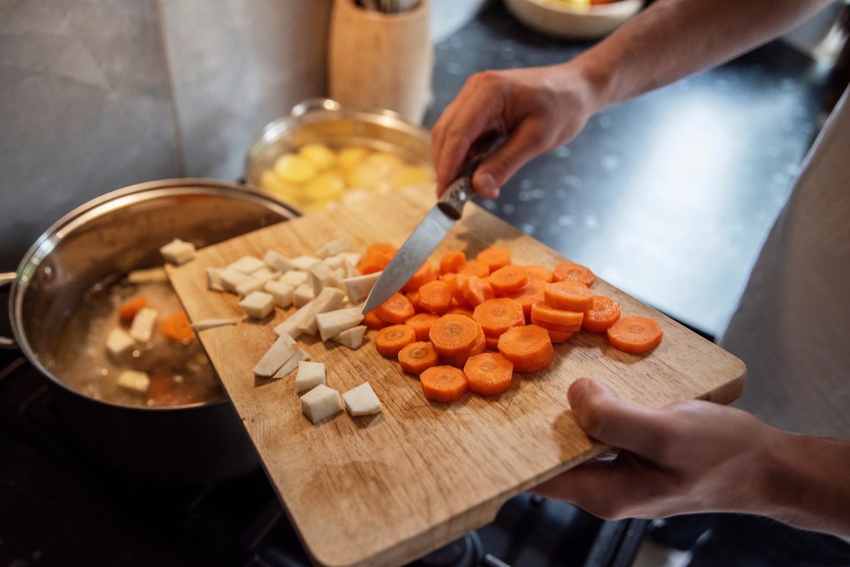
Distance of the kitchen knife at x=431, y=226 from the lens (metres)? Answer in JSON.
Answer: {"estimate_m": 0.63}
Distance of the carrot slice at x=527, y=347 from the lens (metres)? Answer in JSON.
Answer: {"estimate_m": 0.56}
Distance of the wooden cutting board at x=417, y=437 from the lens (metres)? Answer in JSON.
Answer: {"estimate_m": 0.53}
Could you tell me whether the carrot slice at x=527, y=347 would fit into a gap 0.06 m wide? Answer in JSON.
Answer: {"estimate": true}
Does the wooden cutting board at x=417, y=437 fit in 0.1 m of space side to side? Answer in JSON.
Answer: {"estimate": false}
